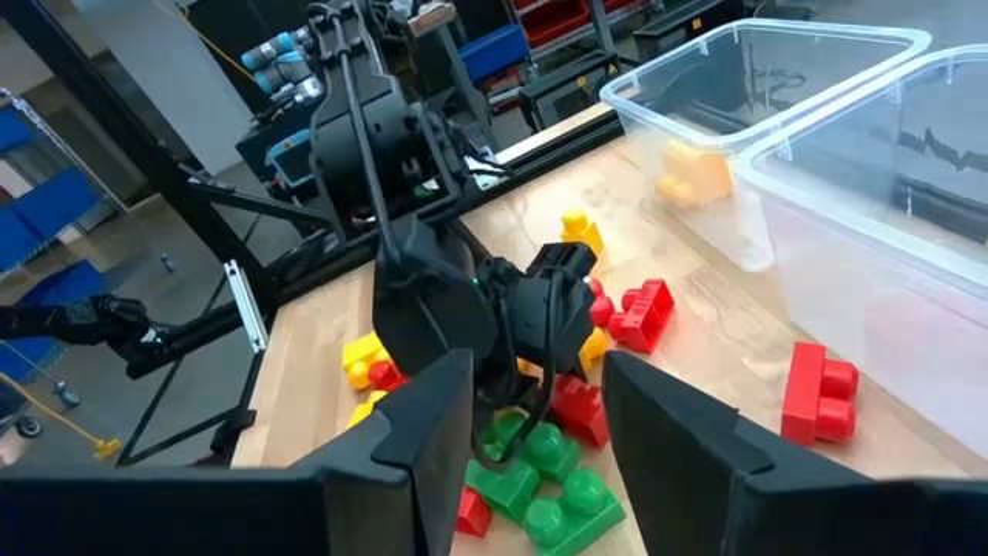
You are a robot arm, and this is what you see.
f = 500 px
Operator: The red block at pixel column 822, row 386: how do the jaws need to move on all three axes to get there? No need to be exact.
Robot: 20 centimetres right, 12 centimetres down and 18 centimetres forward
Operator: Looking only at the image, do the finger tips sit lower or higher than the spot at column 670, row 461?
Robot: higher
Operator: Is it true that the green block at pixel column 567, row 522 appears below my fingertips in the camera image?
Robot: yes
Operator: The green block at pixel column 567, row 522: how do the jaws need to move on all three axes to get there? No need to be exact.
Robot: 4 centimetres right, 21 centimetres down and 16 centimetres forward
